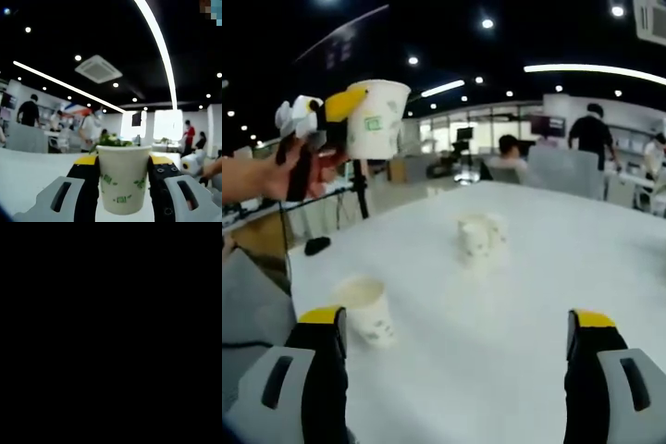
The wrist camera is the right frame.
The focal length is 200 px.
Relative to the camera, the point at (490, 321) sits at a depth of 27 centimeters.
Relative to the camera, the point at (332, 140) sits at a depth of 19 centimeters.
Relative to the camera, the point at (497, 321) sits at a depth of 26 centimeters.
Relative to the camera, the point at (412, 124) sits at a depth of 558 centimeters.
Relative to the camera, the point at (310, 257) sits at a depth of 48 centimeters.
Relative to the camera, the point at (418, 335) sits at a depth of 25 centimeters.
